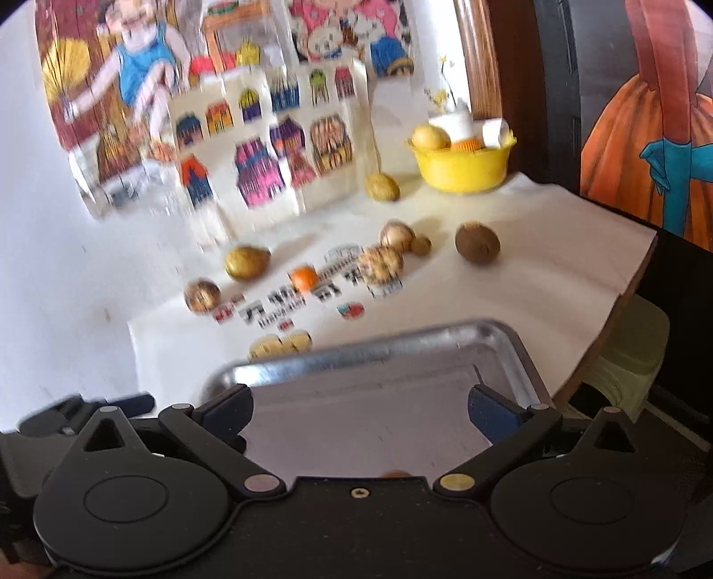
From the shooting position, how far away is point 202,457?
62 millimetres

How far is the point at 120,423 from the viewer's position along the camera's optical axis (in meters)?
0.067

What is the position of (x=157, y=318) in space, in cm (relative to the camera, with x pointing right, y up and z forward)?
(-32.1, -1.7, 46.0)

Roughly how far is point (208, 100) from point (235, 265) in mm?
259

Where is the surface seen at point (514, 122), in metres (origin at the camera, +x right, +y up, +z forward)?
(0.336, 0.402, 0.588)

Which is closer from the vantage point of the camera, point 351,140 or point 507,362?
point 507,362

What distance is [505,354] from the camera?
28.0cm

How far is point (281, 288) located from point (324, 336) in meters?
0.128

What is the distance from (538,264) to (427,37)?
54.8 cm

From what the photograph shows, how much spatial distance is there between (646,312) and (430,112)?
668mm

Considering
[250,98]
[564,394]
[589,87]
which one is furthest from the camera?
[589,87]

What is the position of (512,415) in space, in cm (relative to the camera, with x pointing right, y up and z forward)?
(4.6, -3.3, 9.1)

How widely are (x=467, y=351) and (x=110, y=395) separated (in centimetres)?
62.5

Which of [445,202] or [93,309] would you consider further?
[445,202]

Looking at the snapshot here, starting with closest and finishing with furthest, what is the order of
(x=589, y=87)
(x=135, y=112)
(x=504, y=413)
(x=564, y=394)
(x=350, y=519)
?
(x=350, y=519) < (x=504, y=413) < (x=564, y=394) < (x=135, y=112) < (x=589, y=87)

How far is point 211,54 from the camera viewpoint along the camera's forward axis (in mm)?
360

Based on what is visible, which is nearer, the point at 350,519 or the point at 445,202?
the point at 350,519

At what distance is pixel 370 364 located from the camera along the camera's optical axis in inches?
12.33

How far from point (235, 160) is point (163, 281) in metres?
0.229

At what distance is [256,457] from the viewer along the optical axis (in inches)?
10.11

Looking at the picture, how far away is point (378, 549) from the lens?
4.1 cm

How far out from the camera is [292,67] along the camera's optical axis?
0.434 metres

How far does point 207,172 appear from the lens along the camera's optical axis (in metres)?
0.451
